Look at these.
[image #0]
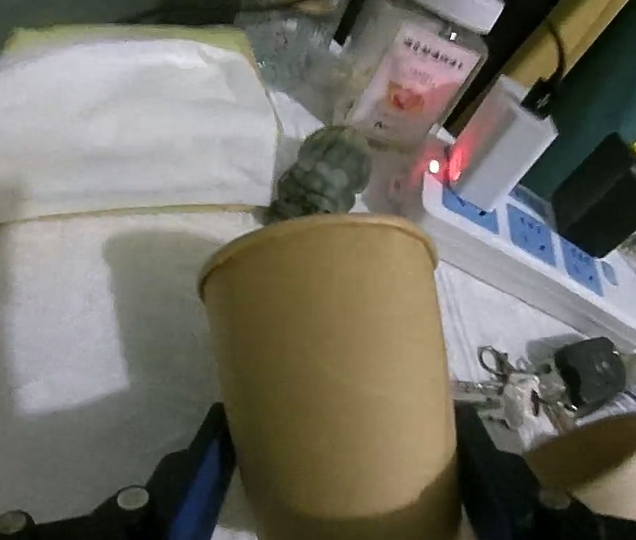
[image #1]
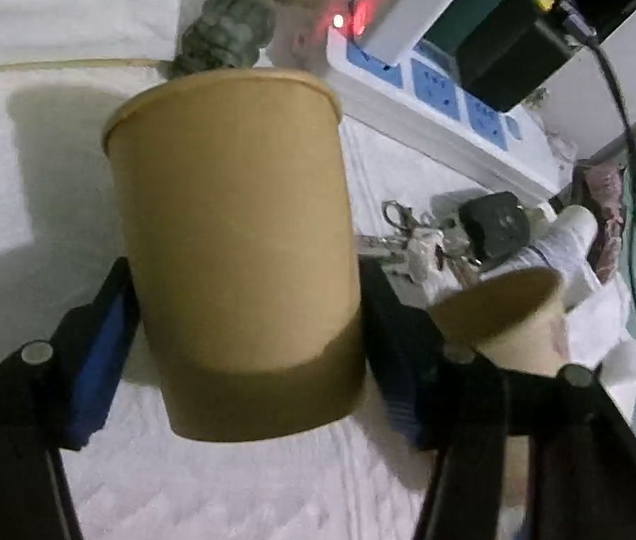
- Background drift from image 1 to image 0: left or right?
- right
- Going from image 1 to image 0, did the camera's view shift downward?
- no
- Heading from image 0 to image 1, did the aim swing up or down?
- down
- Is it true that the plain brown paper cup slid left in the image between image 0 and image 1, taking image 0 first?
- yes
